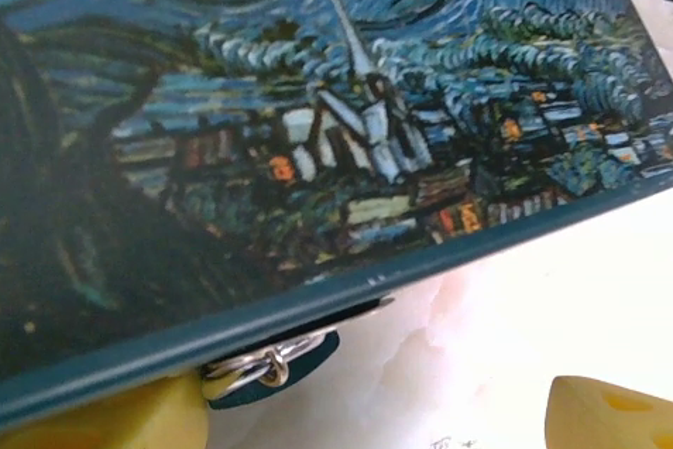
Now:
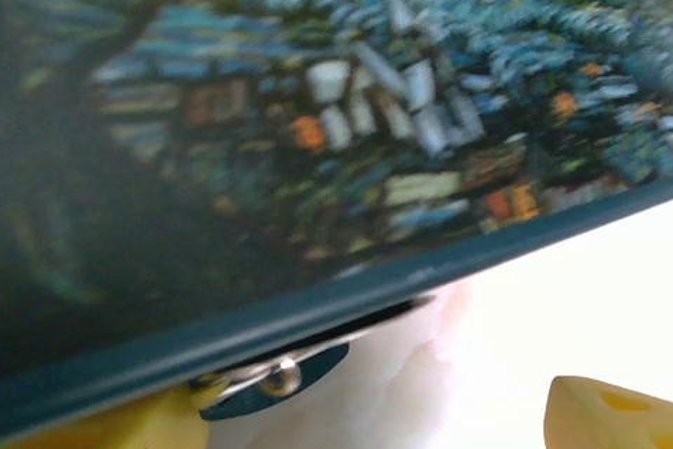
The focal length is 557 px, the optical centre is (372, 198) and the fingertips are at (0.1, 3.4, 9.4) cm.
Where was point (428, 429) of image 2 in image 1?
[423, 408]
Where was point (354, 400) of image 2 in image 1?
[353, 381]
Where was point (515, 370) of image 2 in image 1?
[506, 356]
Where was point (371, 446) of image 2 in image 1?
[370, 423]
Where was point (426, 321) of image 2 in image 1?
[417, 312]
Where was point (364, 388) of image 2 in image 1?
[362, 371]
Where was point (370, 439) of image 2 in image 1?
[368, 417]
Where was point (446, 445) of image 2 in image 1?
[442, 422]
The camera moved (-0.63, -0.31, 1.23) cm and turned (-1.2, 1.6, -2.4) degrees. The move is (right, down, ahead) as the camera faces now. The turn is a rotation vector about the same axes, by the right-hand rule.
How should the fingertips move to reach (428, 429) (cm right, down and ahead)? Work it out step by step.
Same point in image 1: (423, 408)
Lens distortion: small
With the camera's turn undone = (423, 408) rotated by (1.2, -1.6, 2.4) degrees = (399, 396)
Shift in y = 396 - 429 = -33 px
Pixels from centre = 396 - 198 = 198 px
Depth = (focal length * move down - pixels from centre * move ahead) / shift = (557 * (-0.31) - 198 * 1.23) / (-33) = (-172.67 - 243.54) / (-33) = -416.21 / (-33) = 12.6 cm
Right of the camera = (x - centre x) * depth / focal length = (428 - 372) * 12.6 / 557 = 1.3 cm
Down from the camera = (y - centre y) * depth / focal length = (429 - 198) * 12.6 / 557 = 5.2 cm
From the fingertips = (right, down, depth) - fingertips = (1.3, 5.2, 12.6) - (0.1, 3.4, 9.4) = (1.2, 1.8, 3.2) cm
Would the fingertips close on that exact spot? no
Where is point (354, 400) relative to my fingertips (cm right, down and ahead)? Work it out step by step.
Same point in image 1: (353, 381)
Lens distortion: small
With the camera's turn undone = (353, 381) rotated by (1.2, -1.6, 2.4) degrees = (330, 367)
Shift in y = 367 - 400 = -33 px
Pixels from centre = 367 - 198 = 169 px
Depth = (focal length * move down - pixels from centre * move ahead) / shift = (557 * (-0.31) - 169 * 1.23) / (-33) = (-172.67 - 207.87) / (-33) = -380.54 / (-33) = 11.5 cm
Right of the camera = (x - centre x) * depth / focal length = (354 - 372) * 11.5 / 557 = -0.4 cm
Down from the camera = (y - centre y) * depth / focal length = (400 - 198) * 11.5 / 557 = 4.2 cm
From the fingertips = (right, down, depth) - fingertips = (-0.4, 4.2, 11.5) - (0.1, 3.4, 9.4) = (-0.5, 0.8, 2.1) cm
Would the fingertips close on that exact spot? no
